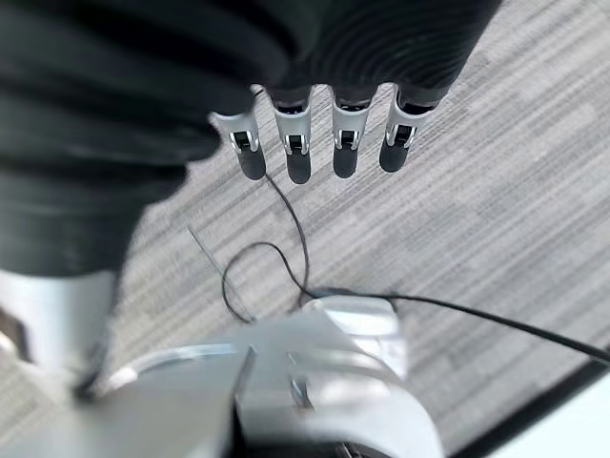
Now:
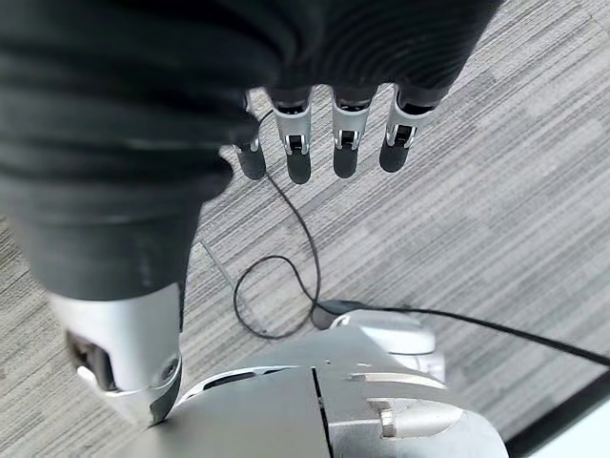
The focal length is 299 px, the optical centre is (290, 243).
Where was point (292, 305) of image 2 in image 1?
[280, 292]
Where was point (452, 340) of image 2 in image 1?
[438, 326]
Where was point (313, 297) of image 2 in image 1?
[301, 284]
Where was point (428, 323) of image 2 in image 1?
[414, 310]
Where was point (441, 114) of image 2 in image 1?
hidden
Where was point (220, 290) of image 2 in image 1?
[208, 277]
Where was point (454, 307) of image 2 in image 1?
[440, 294]
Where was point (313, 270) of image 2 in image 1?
[301, 257]
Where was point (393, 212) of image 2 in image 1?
[381, 198]
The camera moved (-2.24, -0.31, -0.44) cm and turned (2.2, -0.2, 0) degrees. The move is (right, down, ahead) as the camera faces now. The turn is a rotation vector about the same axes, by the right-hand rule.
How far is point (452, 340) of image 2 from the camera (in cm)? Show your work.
Same point in image 1: (438, 326)
Lens distortion: small
Corrected for the turn = (438, 326) rotated by (-2.2, 0.2, 0) degrees = (441, 339)
Parallax in x = 441 - 452 = -11 px
Pixels from centre = 441 - 290 = 151 px
Depth = (focal length * move right - pixels from centre * move ahead) / parallax = (299 * (-2.24) - 151 * (-0.44)) / (-11) = (-669.76 - (-66.44)) / (-11) = -603.32 / (-11) = 54.8 cm
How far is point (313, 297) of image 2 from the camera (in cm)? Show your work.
Same point in image 1: (301, 284)
Lens distortion: small
Corrected for the turn = (301, 284) rotated by (-2.2, 0.2, 0) degrees = (302, 296)
Parallax in x = 302 - 313 = -11 px
Pixels from centre = 302 - 290 = 12 px
Depth = (focal length * move right - pixels from centre * move ahead) / parallax = (299 * (-2.24) - 12 * (-0.44)) / (-11) = (-669.76 - (-5.28)) / (-11) = -664.48 / (-11) = 60.4 cm
